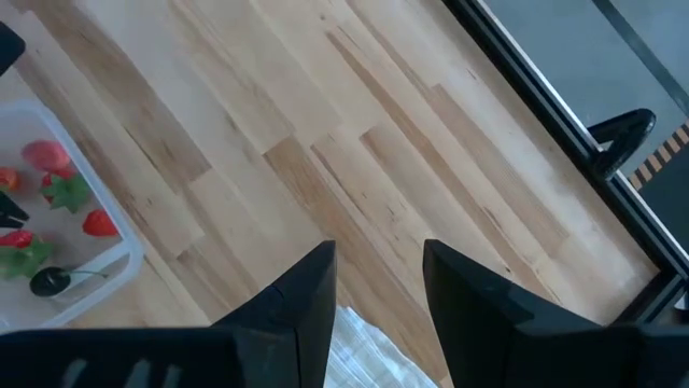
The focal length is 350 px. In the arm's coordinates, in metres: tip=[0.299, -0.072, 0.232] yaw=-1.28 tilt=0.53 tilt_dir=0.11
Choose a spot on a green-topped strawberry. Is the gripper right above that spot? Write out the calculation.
Green-topped strawberry: at (66, 190)
Going straight down, the gripper lands at: (335, 254)
Offset right in the picture: about -0.234 m
Offset up in the picture: about 0.054 m
Picture right, in the arm's axes = (cos(yaw), sin(yaw)) = (cos(-1.28), sin(-1.28)) = (0.287, -0.958)
Picture up, in the arm's axes = (-sin(yaw), cos(yaw)) = (0.958, 0.287)
Move = offset right * picture right + offset up * picture up = -0.234 * (0.287, -0.958) + 0.054 * (0.958, 0.287) = (-0.015, 0.240) m
New position = tip + move = (0.299, -0.072) + (-0.015, 0.240) = (0.284, 0.168) m
Distance to move = sqrt((-0.015)^2 + 0.240^2) = 0.240 m
Lined up (within 0.02 m)? 0.240 >= 0.02, so no
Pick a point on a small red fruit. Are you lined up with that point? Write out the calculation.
Small red fruit: at (99, 226)
Going straight down, the gripper lands at: (335, 254)
Offset right in the picture: about -0.211 m
Offset up in the picture: about 0.024 m
Picture right, in the arm's axes = (cos(yaw), sin(yaw)) = (cos(-1.28), sin(-1.28)) = (0.287, -0.958)
Picture up, in the arm's axes = (-sin(yaw), cos(yaw)) = (0.958, 0.287)
Move = offset right * picture right + offset up * picture up = -0.211 * (0.287, -0.958) + 0.024 * (0.958, 0.287) = (-0.038, 0.209) m
New position = tip + move = (0.299, -0.072) + (-0.038, 0.209) = (0.261, 0.137) m
Distance to move = sqrt((-0.038)^2 + 0.209^2) = 0.212 m
Lined up (within 0.02 m)? 0.212 >= 0.02, so no
